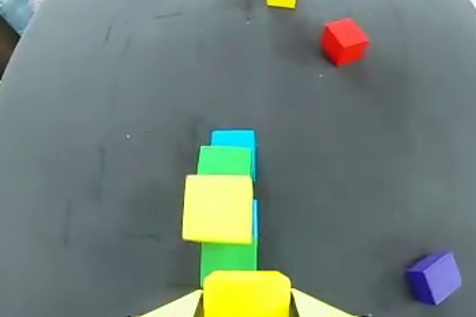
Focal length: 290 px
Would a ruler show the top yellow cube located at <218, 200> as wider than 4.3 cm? nope
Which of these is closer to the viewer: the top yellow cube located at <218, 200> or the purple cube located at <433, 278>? the top yellow cube
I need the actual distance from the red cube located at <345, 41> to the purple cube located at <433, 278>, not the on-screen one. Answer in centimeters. 20.4 cm
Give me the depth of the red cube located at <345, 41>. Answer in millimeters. 217 mm
